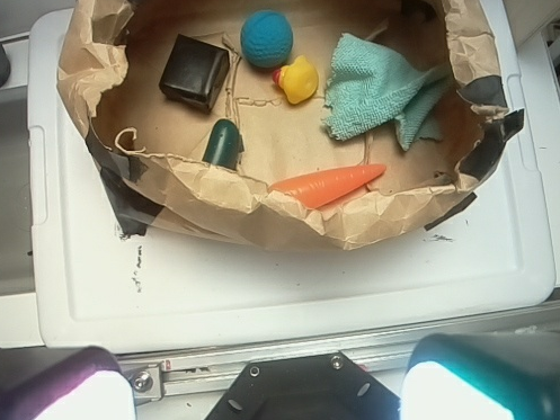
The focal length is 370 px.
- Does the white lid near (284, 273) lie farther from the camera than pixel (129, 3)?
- yes
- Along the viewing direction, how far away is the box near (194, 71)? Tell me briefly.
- Looks like 286 mm.
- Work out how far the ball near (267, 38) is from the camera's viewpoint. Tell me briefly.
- Estimated at 283 mm.
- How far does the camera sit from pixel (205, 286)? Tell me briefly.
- Approximately 289 mm.
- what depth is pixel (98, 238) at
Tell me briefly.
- Estimated at 293 mm.
